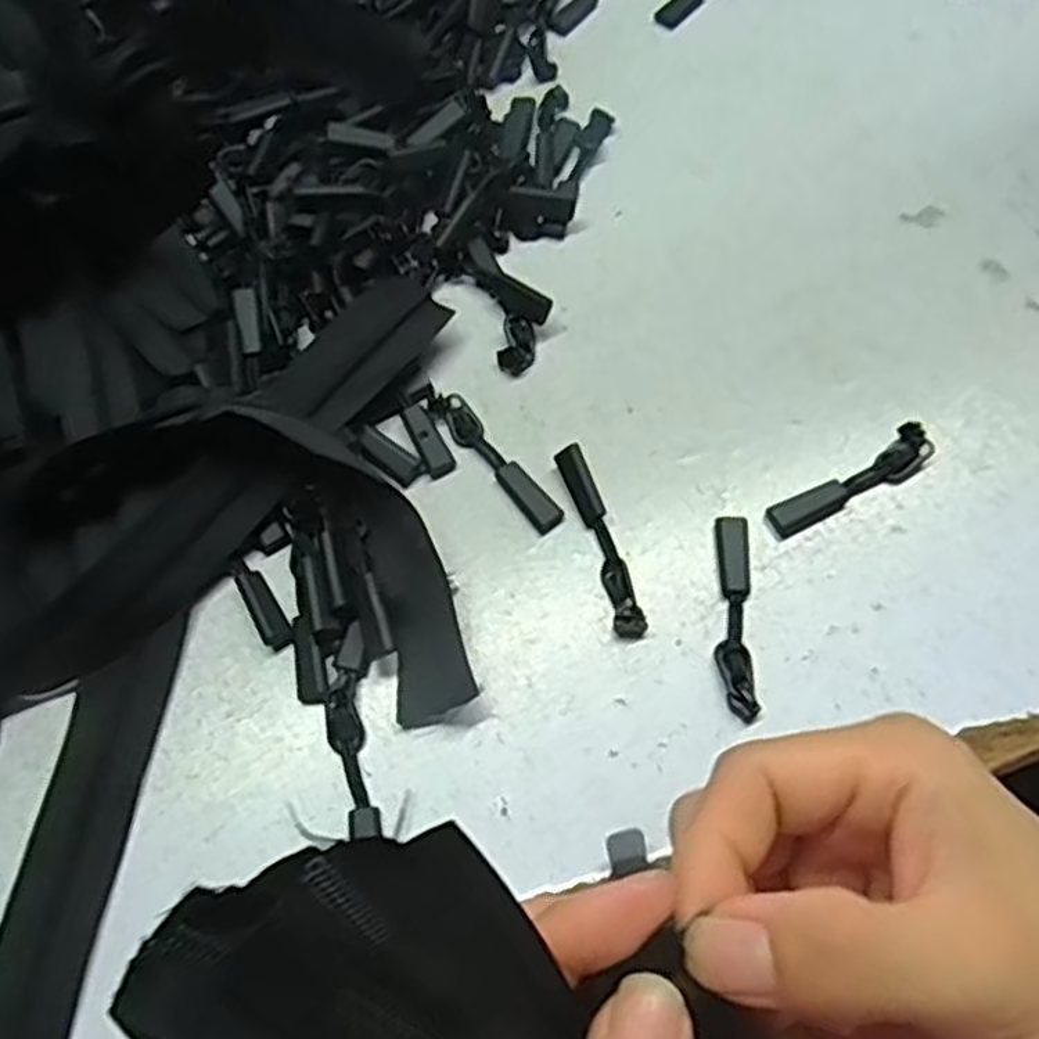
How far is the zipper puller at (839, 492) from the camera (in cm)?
27.5
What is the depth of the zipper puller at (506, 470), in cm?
28.4
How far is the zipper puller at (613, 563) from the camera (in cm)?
26.9
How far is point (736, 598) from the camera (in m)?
0.257
